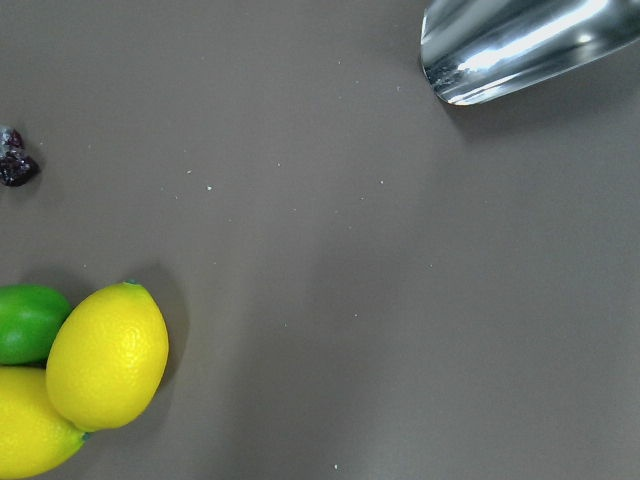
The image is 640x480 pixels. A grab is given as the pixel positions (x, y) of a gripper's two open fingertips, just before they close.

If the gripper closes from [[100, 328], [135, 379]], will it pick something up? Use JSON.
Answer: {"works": false, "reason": "too_narrow"}

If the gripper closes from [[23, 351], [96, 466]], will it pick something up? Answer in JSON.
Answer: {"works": false, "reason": "misses"}

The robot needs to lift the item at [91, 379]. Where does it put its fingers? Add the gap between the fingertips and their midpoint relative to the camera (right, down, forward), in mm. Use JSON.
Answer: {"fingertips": [[76, 302], [155, 415]], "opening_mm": 90, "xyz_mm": [-129, 74, 290]}

